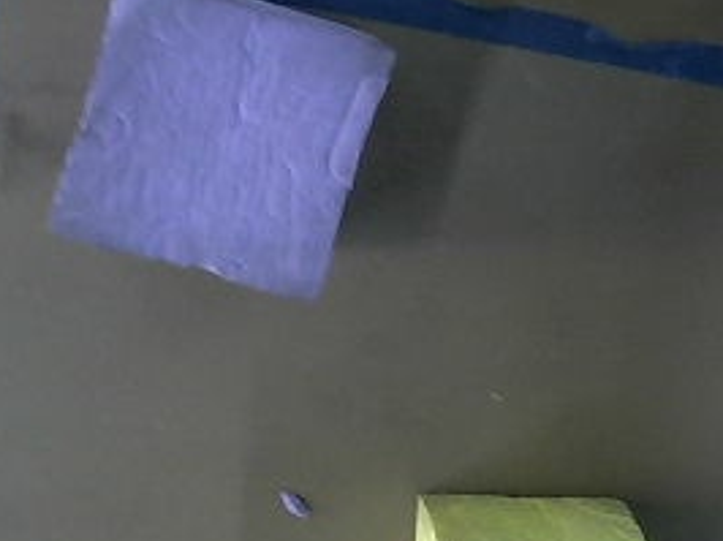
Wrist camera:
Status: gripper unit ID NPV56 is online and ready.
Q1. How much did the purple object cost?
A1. I can't tell its cost from the photo.

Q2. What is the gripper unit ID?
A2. The gripper unit ID is NPV56.

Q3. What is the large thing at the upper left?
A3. A purple block with a wrinkled surface.

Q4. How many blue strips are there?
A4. There is one blue strip.

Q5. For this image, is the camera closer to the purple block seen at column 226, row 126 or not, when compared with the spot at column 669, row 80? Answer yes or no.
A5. yes

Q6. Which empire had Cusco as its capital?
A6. Cusco was the capital of the Inca Empire.

